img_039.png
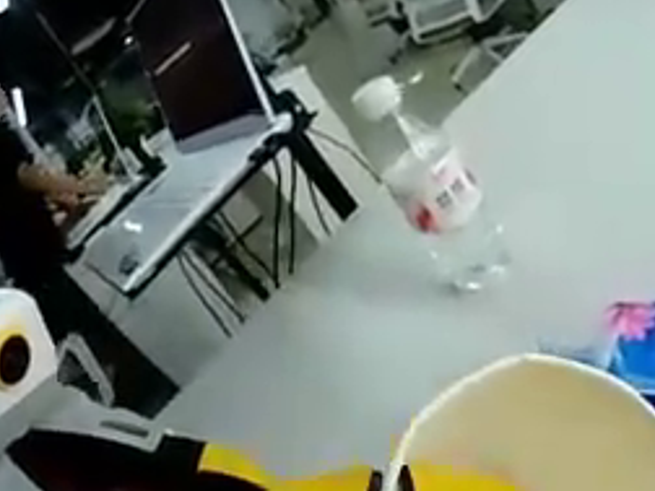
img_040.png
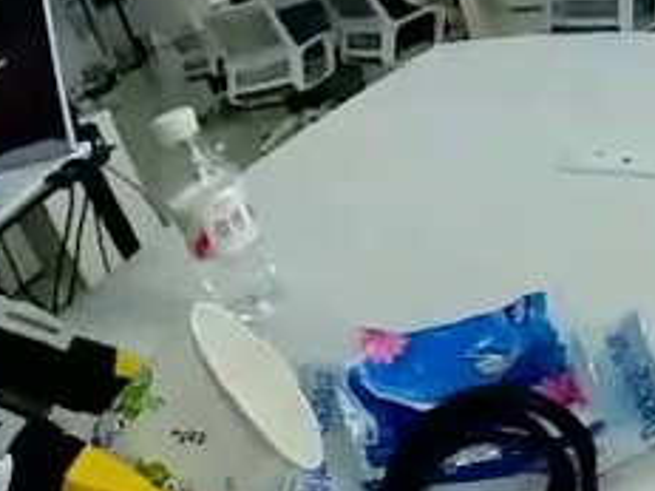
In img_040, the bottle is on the left.
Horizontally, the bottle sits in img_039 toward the right.
